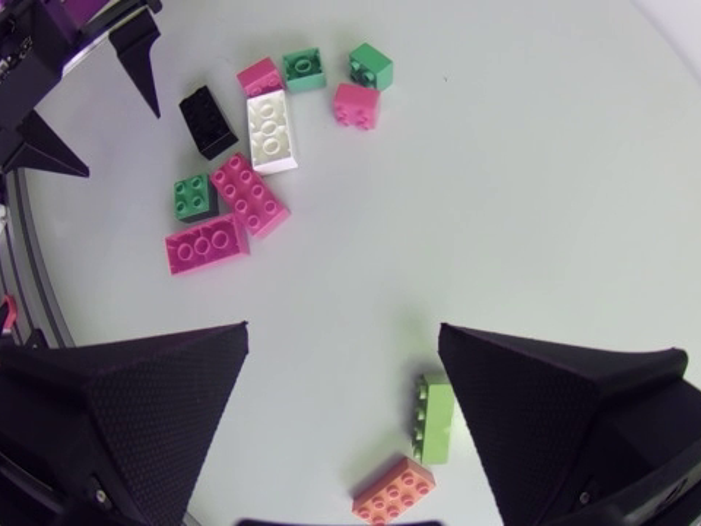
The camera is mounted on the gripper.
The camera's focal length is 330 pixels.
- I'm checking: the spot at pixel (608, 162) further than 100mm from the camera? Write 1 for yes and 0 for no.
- 1
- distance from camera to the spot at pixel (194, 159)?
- 25.9cm
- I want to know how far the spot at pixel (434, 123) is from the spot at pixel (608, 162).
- 17.6cm
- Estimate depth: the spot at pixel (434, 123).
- 24.6cm
